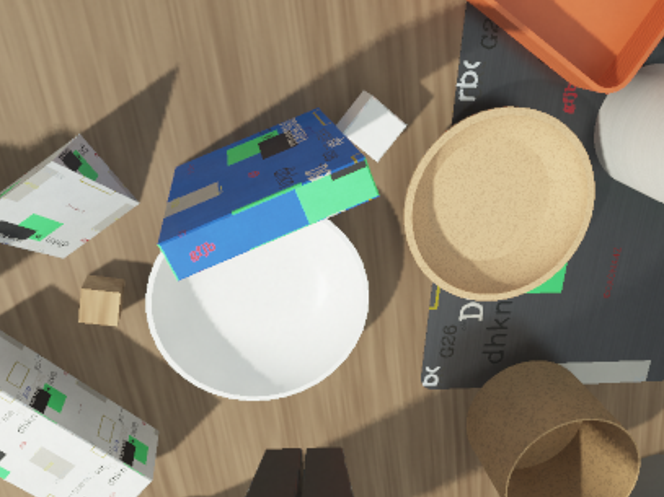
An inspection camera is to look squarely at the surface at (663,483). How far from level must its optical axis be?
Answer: approx. 0 degrees
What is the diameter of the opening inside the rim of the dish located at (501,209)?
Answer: approx. 11cm
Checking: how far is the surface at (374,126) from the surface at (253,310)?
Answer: approx. 14cm
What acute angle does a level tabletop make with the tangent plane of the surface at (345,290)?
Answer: approx. 49 degrees
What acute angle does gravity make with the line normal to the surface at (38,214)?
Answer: approx. 55 degrees
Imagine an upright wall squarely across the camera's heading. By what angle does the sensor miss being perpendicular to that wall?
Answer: approx. 21 degrees
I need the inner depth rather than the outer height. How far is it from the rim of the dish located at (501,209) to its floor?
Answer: approx. 2cm
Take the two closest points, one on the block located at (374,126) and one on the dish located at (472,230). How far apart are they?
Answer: approx. 2cm
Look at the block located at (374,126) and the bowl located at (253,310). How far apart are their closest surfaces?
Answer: approx. 4cm
